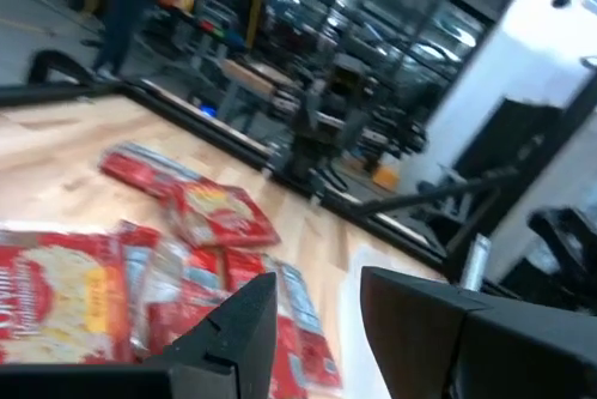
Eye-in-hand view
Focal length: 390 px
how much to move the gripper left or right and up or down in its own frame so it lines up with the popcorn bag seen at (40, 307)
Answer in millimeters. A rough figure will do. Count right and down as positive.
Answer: [-168, 84]
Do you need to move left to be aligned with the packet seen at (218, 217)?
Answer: Yes
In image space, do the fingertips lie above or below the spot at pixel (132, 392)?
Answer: Above
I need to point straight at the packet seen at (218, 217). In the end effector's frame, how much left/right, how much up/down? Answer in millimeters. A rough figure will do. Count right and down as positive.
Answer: [-87, 102]
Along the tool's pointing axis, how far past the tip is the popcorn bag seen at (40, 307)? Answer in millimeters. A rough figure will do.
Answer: 119
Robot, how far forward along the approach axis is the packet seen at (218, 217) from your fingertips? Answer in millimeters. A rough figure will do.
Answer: 344
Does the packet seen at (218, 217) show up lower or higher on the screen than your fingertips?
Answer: Higher
